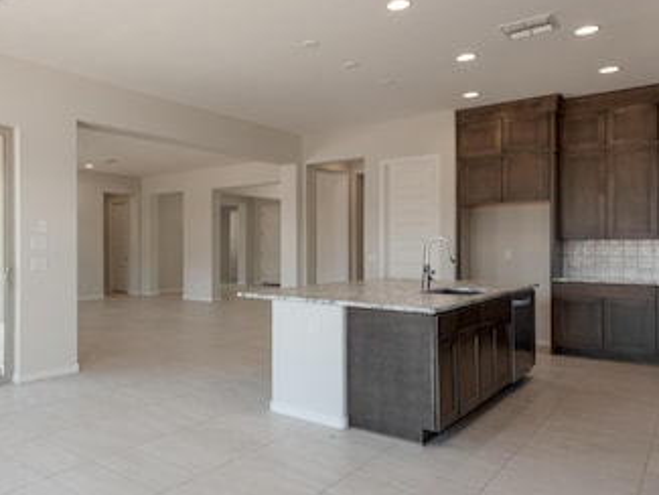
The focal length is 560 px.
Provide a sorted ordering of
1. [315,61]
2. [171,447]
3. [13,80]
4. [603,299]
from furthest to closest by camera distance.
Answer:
[603,299]
[315,61]
[13,80]
[171,447]

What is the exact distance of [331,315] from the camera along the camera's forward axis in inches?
152

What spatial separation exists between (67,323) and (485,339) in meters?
3.57

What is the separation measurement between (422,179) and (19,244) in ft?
16.7

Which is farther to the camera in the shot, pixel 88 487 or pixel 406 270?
pixel 406 270

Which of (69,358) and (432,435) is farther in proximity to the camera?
(69,358)

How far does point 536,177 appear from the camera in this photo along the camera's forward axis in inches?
273

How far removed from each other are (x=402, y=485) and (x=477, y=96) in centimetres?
490

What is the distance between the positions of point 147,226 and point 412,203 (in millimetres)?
6923

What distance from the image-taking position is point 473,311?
4.14 metres

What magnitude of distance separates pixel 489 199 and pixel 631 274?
1638 millimetres

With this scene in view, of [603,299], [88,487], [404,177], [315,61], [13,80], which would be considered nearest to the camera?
[88,487]

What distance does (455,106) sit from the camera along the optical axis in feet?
23.7

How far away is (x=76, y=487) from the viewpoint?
8.51 ft

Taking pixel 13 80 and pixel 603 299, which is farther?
pixel 603 299

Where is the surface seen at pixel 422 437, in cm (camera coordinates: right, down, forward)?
(53, 117, 360)

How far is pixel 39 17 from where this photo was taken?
145 inches

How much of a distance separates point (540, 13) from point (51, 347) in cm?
474

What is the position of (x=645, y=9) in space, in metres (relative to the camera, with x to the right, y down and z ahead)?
(2.11, -1.65, 4.51)

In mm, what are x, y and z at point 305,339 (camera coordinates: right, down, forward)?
(-199, 654, 3980)

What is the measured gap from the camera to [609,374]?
5.96m

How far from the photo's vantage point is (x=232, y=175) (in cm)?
1109

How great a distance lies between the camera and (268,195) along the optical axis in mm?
14301
